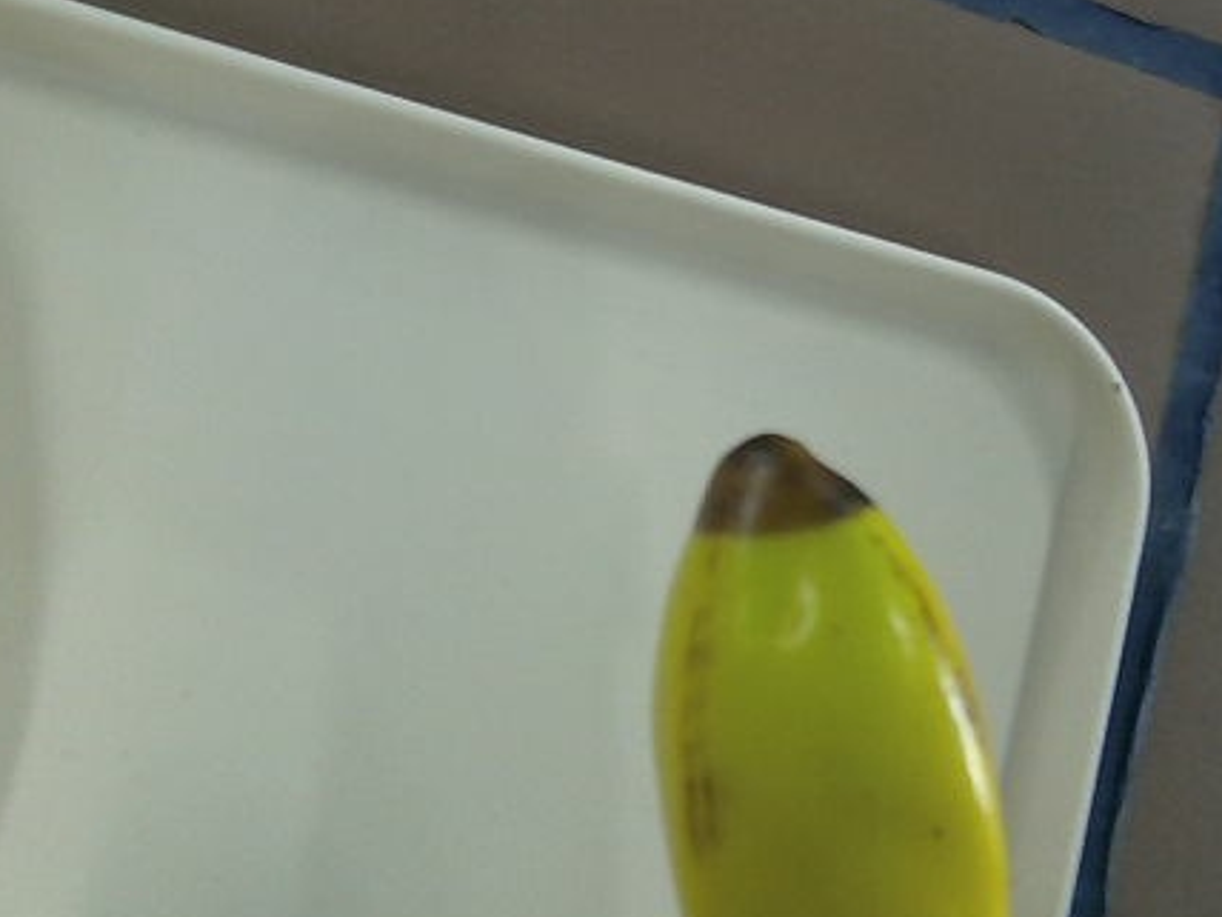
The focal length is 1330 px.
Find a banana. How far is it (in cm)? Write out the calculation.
Pixel: (823, 755)
Opposite edges: (653, 733), (974, 698)
Span in pixels = √((974 − 653)² + (733 − 698)²) = 323 px
Actual span ≈ 3.5 cm
Distance = focal length × actual span / span in pixels = 1330 × 3.5 / 323 = 14.4 cm
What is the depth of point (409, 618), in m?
0.212
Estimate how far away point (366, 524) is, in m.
0.212
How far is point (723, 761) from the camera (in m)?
0.138
